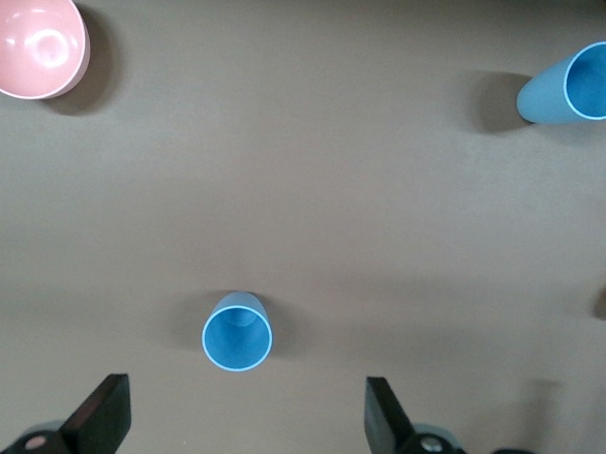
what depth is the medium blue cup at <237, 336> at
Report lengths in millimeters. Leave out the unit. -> 523
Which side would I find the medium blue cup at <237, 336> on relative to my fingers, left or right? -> left
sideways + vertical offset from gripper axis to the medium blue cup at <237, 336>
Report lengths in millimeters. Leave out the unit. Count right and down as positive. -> (-39, 107)
